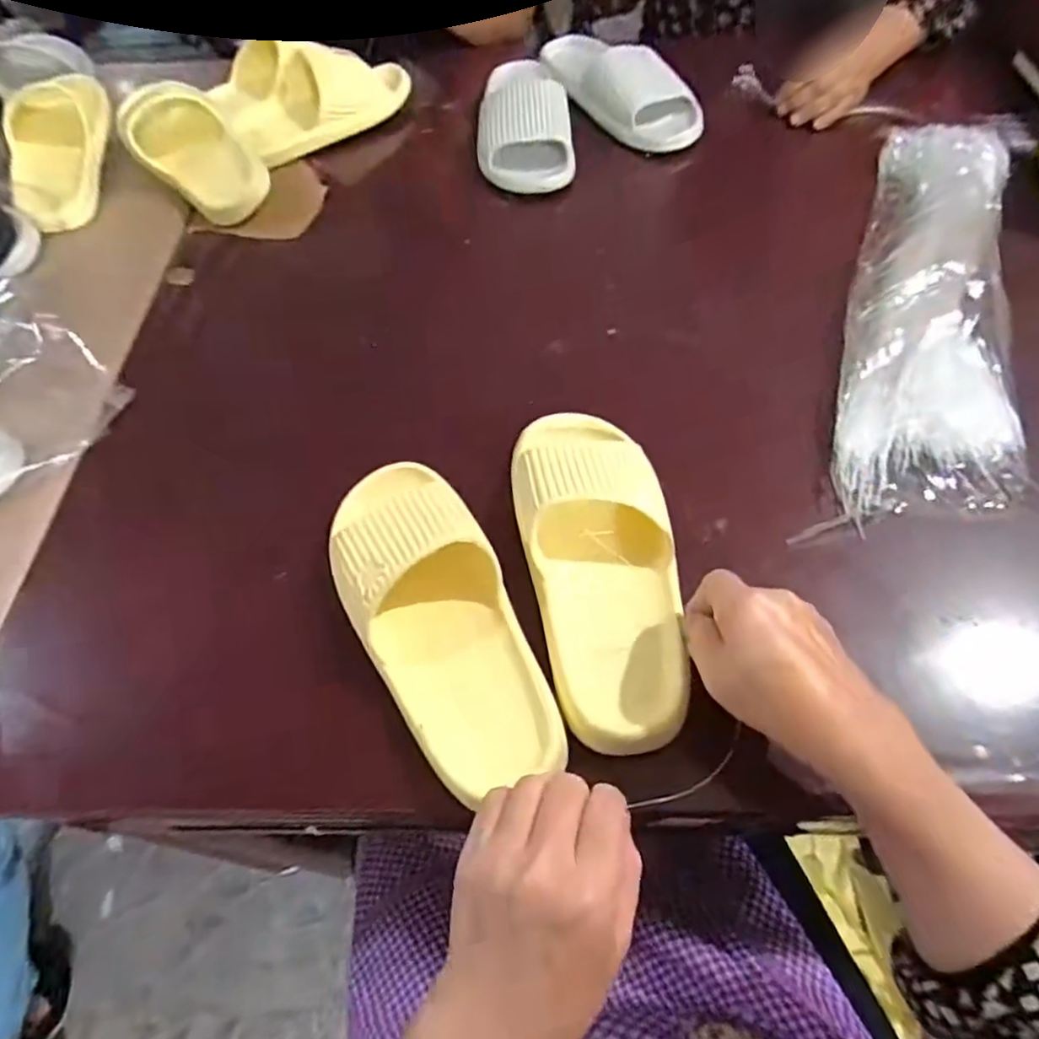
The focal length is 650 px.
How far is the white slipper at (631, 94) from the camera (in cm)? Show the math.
Edges: (571, 34), (686, 149)
Actual span across the line of sight ≈ 19.7 cm
Apparent span = √((686 − 571)² + (149 − 34)²) = 163 px
Distance = focal length × actual span / apparent span = 650 × 19.7 / 163 = 78.6 cm
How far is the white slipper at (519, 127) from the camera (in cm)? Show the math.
Edges: (528, 59), (527, 195)
Actual span across the line of sight ≈ 16.3 cm
Apparent span = √((528 − 527)² + (195 − 59)²) = 136 px
Distance = focal length × actual span / apparent span = 650 × 16.3 / 136 = 77.9 cm
